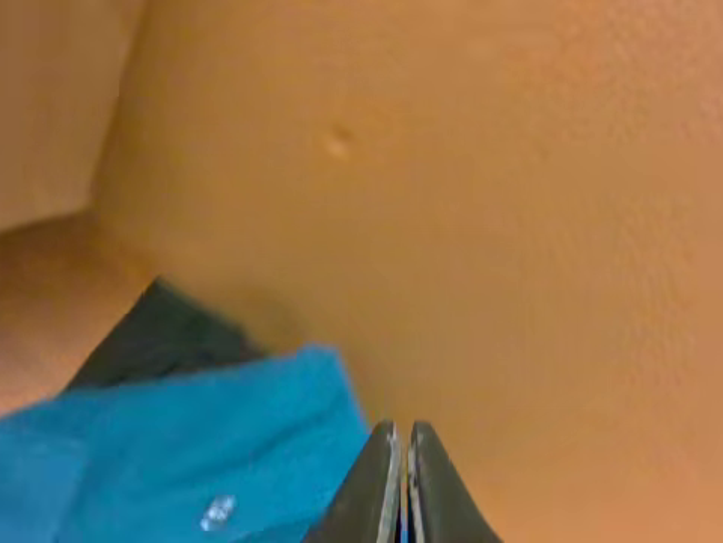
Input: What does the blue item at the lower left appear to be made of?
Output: It appears to be made of fabric.
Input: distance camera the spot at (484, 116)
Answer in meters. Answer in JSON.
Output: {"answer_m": 0.256}
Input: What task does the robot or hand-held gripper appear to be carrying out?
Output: It appears to be handling or picking up pieces of cloth.
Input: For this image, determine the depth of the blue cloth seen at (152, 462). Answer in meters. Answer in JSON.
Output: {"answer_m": 0.253}
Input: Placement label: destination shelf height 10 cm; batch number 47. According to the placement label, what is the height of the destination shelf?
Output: The destination shelf height is 10 cm.
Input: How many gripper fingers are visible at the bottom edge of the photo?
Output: Two gripper fingers are visible.
